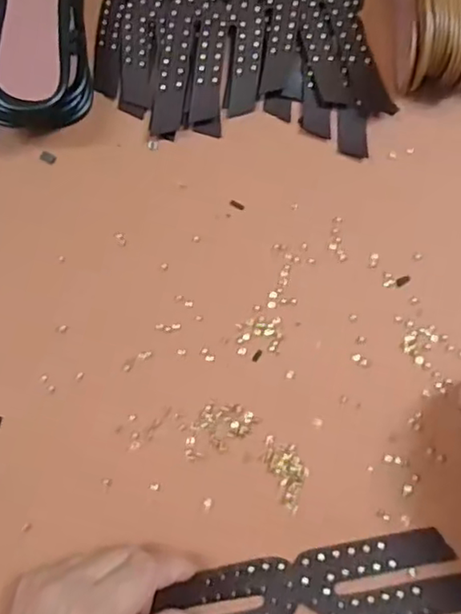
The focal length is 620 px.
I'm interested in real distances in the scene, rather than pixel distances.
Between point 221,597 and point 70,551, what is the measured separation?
3.55 inches

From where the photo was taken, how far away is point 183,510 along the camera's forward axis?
0.379 metres

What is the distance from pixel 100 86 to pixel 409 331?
26.7 cm

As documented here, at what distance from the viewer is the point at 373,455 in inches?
15.55

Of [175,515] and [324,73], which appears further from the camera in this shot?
[324,73]

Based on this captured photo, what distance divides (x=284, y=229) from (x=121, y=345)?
13.1 cm

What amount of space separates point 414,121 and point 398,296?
12.5 centimetres

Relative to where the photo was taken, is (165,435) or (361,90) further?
(361,90)

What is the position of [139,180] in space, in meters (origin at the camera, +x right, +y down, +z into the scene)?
(-0.062, -0.086, 0.415)

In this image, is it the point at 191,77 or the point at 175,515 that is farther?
the point at 191,77

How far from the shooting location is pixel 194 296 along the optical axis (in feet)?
1.324

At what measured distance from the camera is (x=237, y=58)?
426mm

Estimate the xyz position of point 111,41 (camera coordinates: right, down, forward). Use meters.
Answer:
(-0.085, -0.189, 0.423)

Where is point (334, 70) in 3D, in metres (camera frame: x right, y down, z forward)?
(0.073, -0.167, 0.432)

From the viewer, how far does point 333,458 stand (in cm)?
39.3

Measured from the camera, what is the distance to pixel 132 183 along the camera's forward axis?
0.414 metres

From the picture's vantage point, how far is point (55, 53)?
0.378 m

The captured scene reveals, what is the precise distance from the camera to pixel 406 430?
0.398 metres

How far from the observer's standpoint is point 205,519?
1.244ft

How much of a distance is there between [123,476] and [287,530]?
101mm

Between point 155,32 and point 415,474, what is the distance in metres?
0.338
